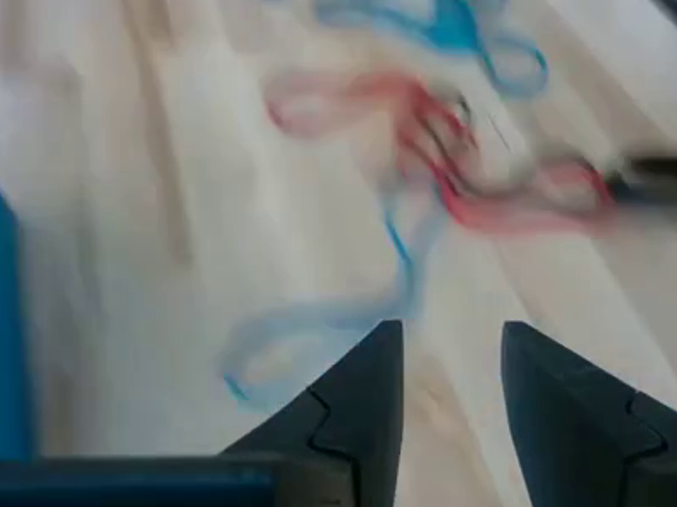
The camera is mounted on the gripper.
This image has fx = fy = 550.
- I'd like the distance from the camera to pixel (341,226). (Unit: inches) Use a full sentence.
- In camera coordinates, pixel (341,226) has a depth of 10.4 inches.
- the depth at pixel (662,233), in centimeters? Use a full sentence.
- From the lens, pixel (662,233) is about 24.9 centimeters away.
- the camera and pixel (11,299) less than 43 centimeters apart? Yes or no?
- yes
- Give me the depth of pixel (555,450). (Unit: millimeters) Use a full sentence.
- From the lens, pixel (555,450) is about 75 millimeters away.
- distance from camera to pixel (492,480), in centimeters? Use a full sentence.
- Pixel (492,480) is at a depth of 20.0 centimeters.
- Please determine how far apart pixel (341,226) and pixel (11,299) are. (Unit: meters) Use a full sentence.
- A string stretched from pixel (341,226) to pixel (11,299) would measure 0.140 meters.
